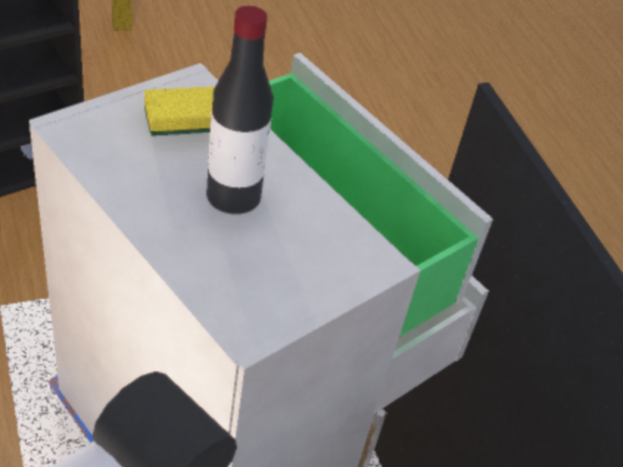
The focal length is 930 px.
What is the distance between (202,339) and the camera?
91.3 centimetres

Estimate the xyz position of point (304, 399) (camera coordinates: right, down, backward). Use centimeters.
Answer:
(-0.8, 18.0, -100.9)

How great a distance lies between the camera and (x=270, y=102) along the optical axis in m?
0.926

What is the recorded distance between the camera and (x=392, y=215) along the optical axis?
47.47 inches

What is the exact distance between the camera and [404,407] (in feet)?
6.675

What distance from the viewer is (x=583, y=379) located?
4.443 ft

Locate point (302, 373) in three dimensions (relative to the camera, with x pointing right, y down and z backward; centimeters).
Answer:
(-0.9, 14.4, -96.2)

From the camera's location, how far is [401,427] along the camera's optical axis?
206.9cm

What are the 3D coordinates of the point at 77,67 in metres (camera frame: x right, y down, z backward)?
(-0.691, -0.493, -2.810)

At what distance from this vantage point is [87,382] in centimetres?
129.6

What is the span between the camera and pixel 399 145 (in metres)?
1.155

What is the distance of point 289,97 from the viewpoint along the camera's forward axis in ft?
4.233
